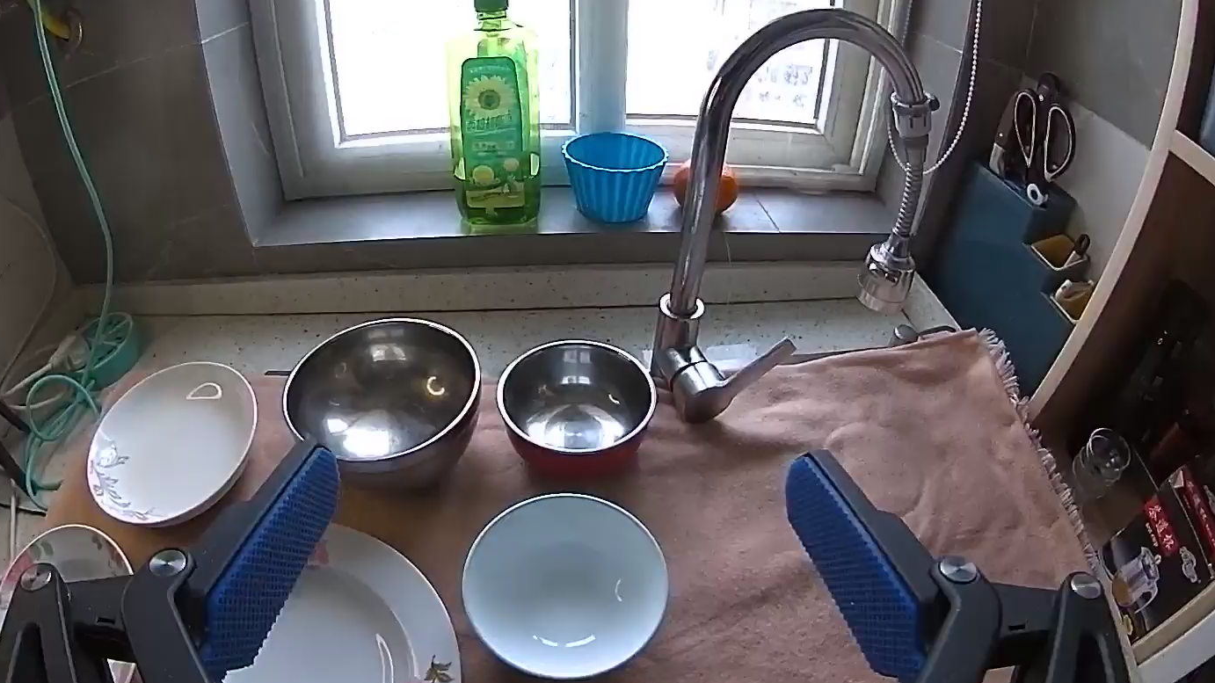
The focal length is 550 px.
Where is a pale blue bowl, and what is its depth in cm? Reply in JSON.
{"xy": [565, 584], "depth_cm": 29.9}
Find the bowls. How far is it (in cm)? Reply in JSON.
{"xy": [383, 395], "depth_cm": 40.1}
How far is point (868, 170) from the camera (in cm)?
64.0
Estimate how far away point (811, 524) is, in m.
0.10
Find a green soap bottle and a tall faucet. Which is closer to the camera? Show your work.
Green soap bottle: at (495, 127), depth ≈ 50.2 cm
Tall faucet: at (699, 194), depth ≈ 36.6 cm
Compare the depths: 36.6 < 50.2
Answer: tall faucet
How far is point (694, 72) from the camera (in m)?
0.64
